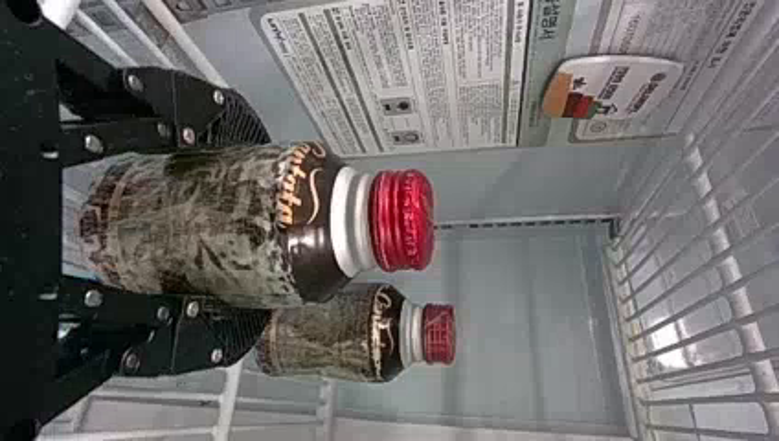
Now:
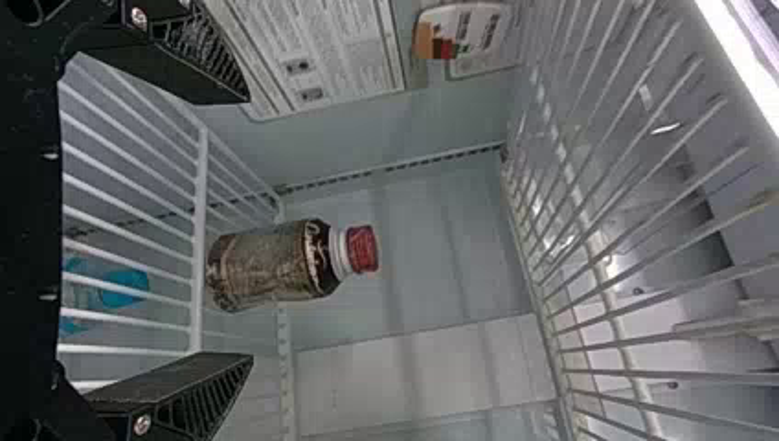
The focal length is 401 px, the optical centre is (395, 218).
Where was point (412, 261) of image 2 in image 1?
[484, 337]
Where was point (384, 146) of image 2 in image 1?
[474, 201]
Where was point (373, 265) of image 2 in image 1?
[450, 357]
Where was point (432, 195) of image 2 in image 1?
[518, 263]
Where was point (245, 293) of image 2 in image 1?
[292, 362]
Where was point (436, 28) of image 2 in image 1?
[577, 81]
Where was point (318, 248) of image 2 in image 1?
[387, 327]
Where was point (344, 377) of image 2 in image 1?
out of view
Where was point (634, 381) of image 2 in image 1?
out of view
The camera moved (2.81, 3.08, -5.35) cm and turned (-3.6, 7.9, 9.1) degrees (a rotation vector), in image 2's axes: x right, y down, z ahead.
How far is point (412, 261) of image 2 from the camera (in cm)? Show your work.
In image 1: (484, 337)
Lens distortion: small
Without the rotation = (484, 337) rotated by (3.6, -7.9, -9.1) degrees = (442, 297)
Parallax in y = 297 - 261 = 36 px
Pixels from centre = 297 - 218 = 79 px
Depth = (focal length * move down - pixels from centre * move ahead) / parallax = (401 * 3.08 - 79 * (-5.35)) / 36 = (1235.08 - (-422.65)) / 36 = 1657.73 / 36 = 46.0 cm
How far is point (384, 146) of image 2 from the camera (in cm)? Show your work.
In image 1: (474, 201)
Lens distortion: small
Without the rotation = (474, 201) rotated by (3.6, -7.9, -9.1) degrees = (413, 168)
Parallax in x = 413 - 384 = 29 px
Pixels from centre = 413 - 395 = 18 px
Depth = (focal length * move right - pixels from centre * move ahead) / parallax = (401 * 2.81 - 18 * (-5.35)) / 29 = (1126.81 - (-96.3)) / 29 = 1223.11 / 29 = 42.2 cm
